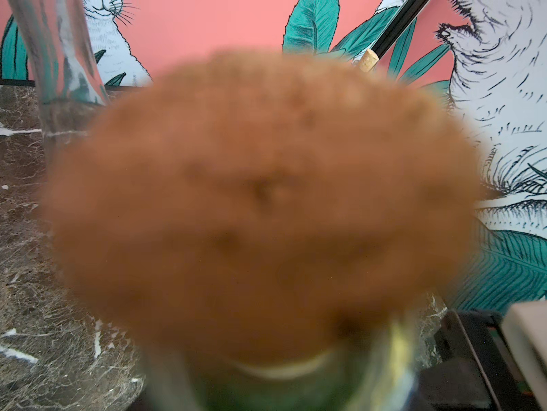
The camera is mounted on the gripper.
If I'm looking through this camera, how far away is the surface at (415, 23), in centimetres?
Estimated at 58.8 centimetres.
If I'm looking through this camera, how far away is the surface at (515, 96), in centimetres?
Estimated at 46.6 centimetres.
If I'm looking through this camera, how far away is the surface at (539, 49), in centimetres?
Estimated at 42.8 centimetres.
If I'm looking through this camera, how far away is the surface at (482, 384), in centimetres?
Estimated at 11.6 centimetres.
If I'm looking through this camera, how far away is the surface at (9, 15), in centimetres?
Estimated at 32.1 centimetres.
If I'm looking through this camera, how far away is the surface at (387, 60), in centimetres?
Estimated at 66.4 centimetres.
